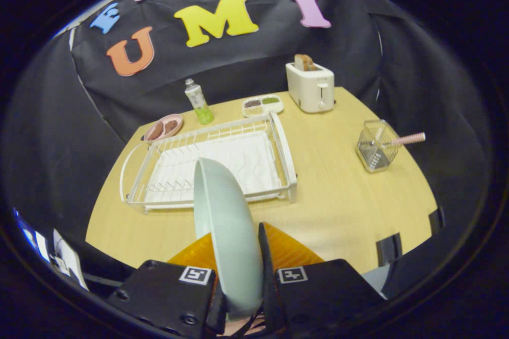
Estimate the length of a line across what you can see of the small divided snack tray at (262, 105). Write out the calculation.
Physical size ≈ 16.6 cm
Opposite edges: (242, 108), (283, 102)
Size in pixels = √((283 - 242)² + (108 - 102)²) = 41 px
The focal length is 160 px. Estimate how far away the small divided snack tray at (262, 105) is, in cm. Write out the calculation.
Distance = focal length · physical size / size in pixels = 160 · 16.6 / 41 = 64.8 cm
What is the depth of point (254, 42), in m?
0.558
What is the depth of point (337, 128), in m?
0.469
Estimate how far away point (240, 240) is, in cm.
8.8
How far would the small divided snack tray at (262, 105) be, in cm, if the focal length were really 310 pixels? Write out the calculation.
Distance = focal length · physical size / size in pixels = 310 · 16.6 / 41 = 125.5 cm
